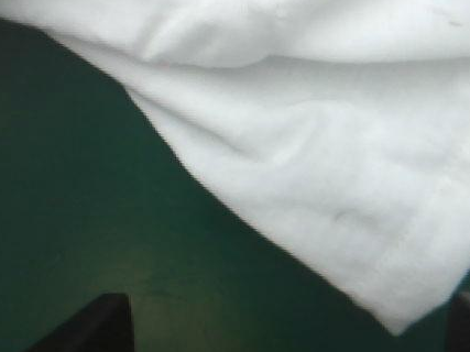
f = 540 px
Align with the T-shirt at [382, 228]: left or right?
right

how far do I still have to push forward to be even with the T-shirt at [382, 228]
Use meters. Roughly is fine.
about 0.03 m

